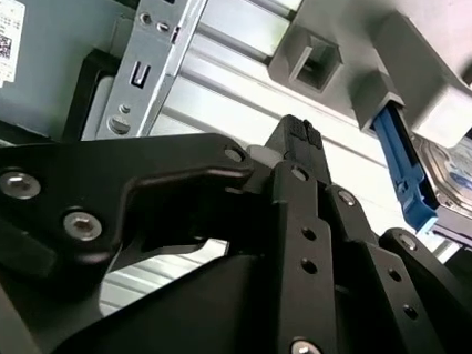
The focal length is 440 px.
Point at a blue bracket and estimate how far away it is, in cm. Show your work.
Position in the image: (406, 173)
Edge pixels: (390, 174), (420, 164)
Size in the image = √((420 − 390)² + (174 − 164)²) = 32 px
True size ≈ 2.0 cm
Depth = focal length × true size ÷ size in the image = 440 × 2.0 ÷ 32 = 27.5 cm
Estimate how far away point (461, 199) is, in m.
0.250
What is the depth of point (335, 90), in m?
0.361
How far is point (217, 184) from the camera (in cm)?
10.8
